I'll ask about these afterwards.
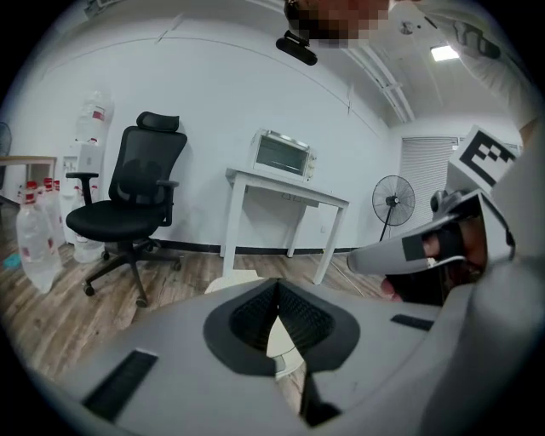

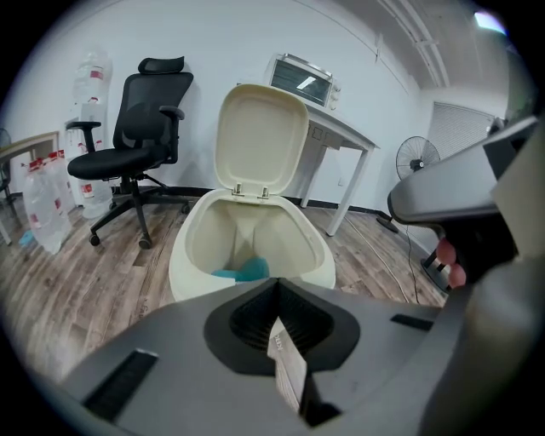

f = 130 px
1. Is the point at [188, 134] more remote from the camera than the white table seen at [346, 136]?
Yes
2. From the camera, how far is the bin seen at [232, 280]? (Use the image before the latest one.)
343 millimetres
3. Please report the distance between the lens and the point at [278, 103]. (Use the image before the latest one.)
1005 millimetres
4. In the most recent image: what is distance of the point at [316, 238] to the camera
212 millimetres
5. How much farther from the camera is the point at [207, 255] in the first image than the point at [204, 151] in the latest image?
177 millimetres
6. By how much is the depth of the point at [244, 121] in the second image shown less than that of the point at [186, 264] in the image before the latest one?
634 millimetres
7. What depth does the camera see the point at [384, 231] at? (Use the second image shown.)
1408 millimetres
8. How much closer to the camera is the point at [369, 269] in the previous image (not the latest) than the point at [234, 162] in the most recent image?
164 millimetres
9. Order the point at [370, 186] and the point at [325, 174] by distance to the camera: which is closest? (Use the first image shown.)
The point at [325, 174]
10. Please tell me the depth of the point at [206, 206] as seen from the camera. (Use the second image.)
224 millimetres
